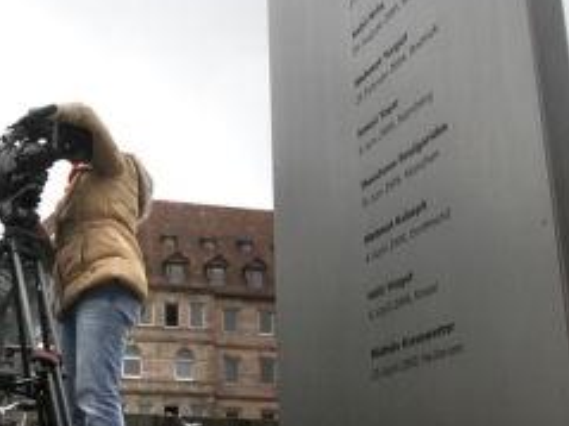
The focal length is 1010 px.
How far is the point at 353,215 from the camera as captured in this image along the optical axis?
2.89 m

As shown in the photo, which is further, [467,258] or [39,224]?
[39,224]

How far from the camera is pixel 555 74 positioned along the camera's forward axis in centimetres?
216

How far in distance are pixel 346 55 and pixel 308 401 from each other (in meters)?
1.03

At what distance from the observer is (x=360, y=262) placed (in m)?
2.83

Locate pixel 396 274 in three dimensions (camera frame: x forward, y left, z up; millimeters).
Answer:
(2615, -273, -152)

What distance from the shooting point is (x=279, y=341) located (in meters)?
3.37

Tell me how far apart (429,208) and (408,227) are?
4.7 inches

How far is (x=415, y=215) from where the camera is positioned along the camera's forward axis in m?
2.53

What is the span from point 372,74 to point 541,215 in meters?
0.93

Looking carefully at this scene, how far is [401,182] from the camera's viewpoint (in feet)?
8.61

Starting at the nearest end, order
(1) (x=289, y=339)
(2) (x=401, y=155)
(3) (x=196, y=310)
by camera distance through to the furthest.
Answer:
1. (2) (x=401, y=155)
2. (1) (x=289, y=339)
3. (3) (x=196, y=310)

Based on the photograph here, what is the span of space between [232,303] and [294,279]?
4987 centimetres

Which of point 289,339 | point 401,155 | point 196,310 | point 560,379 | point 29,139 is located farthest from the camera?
point 196,310

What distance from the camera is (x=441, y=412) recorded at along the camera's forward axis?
233cm

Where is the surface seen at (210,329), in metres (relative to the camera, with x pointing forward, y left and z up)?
(51.71, 3.83, -5.89)

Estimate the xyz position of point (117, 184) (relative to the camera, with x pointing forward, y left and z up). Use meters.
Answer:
(4.43, 0.74, 0.13)

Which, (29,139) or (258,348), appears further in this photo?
(258,348)

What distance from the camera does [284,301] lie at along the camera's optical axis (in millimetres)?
3351

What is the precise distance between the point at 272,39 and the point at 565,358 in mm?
2005

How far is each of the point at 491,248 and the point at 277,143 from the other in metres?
1.42

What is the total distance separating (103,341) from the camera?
13.7ft

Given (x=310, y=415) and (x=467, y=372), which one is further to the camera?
(x=310, y=415)
